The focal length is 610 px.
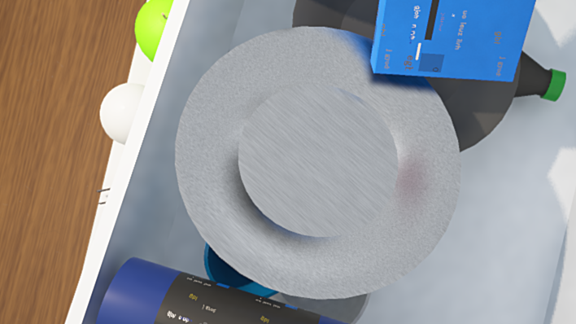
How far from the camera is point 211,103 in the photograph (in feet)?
1.583

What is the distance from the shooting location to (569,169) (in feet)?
1.981

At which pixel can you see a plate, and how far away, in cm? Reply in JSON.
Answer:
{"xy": [316, 164], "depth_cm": 48.4}

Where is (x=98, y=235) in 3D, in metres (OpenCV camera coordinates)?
(-0.140, 0.055, 0.452)

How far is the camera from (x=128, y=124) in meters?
0.578

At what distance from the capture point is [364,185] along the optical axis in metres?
0.482

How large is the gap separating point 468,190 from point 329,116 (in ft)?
0.632

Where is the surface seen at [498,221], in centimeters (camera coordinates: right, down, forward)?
(20.9, 5.9, 60.0)

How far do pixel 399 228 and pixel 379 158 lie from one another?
0.199 feet

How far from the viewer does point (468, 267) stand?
59.5cm

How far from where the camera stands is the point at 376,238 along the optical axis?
464mm

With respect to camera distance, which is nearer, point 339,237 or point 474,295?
point 339,237

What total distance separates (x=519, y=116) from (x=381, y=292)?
22.6cm

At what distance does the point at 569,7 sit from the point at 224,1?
14.01 inches

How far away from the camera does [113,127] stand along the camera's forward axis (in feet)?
1.911

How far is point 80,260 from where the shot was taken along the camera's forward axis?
48.88 inches
